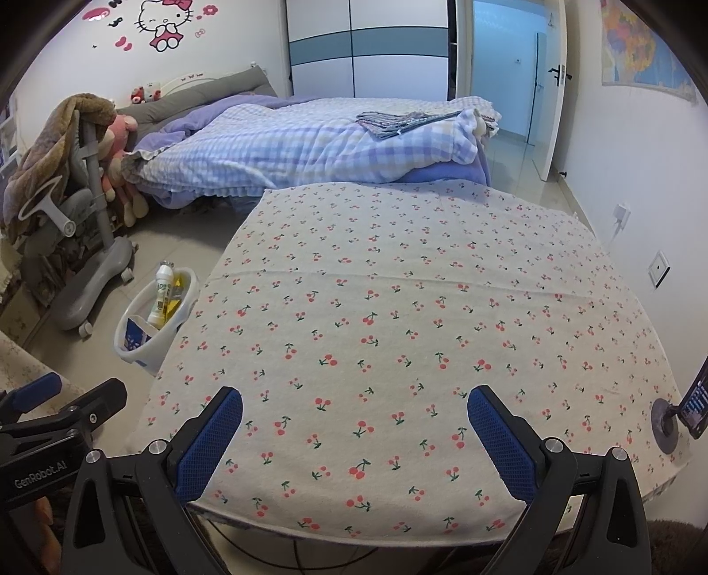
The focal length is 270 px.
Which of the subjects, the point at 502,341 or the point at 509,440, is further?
the point at 502,341

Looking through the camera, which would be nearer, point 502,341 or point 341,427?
point 341,427

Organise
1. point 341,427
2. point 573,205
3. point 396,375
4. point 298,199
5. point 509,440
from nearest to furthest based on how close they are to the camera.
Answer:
1. point 509,440
2. point 341,427
3. point 396,375
4. point 298,199
5. point 573,205

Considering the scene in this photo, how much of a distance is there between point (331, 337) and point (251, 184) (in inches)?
26.08

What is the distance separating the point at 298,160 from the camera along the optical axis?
2.034ft

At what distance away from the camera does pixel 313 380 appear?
0.817 ft

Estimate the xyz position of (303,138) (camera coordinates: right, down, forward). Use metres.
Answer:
(-0.140, -0.455, 0.605)

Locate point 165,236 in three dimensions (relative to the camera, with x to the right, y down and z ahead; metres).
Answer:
(-0.989, -0.391, 1.127)

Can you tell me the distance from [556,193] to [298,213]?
1980 millimetres

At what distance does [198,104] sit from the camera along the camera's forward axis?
48.76 inches

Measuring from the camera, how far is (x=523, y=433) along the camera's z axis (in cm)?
6.9

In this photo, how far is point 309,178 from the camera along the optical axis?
61.1 centimetres

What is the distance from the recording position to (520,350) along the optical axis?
25.8 cm

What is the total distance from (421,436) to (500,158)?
8.400ft

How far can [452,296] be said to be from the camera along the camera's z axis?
1.029 feet

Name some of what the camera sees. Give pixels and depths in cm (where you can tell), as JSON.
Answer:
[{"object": "stand", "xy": [690, 404]}, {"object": "cherry-print tablecloth", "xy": [398, 310], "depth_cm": 30.3}, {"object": "checked quilt", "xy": [310, 141], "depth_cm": 59.8}]

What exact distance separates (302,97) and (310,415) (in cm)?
241.4

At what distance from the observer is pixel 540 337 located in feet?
0.88
